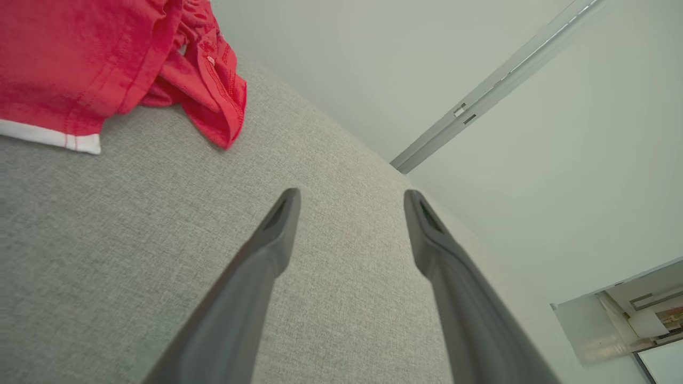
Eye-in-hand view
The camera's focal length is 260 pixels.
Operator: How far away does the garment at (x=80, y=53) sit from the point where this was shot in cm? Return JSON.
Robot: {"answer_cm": 15}
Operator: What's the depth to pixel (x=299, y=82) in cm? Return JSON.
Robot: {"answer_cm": 68}
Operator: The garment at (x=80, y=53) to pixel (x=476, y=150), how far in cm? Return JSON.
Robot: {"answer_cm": 82}
